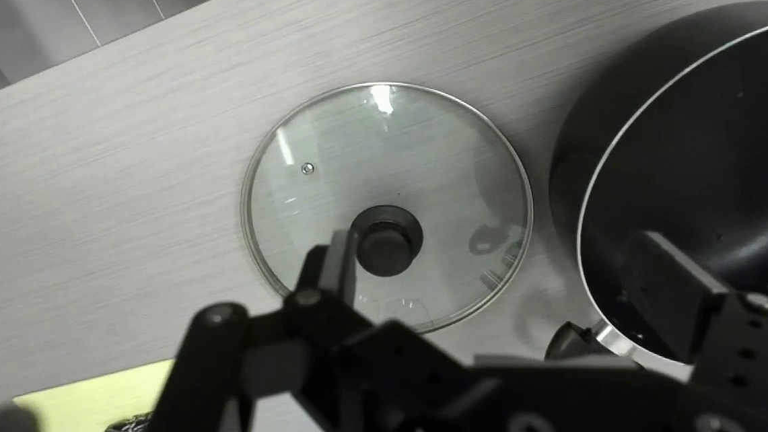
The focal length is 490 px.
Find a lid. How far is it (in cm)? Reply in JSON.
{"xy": [394, 156], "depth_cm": 40.2}
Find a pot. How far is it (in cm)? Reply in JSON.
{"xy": [717, 143], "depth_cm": 38.9}
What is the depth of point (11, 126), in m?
0.401
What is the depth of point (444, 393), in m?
0.081
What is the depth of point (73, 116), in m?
0.395
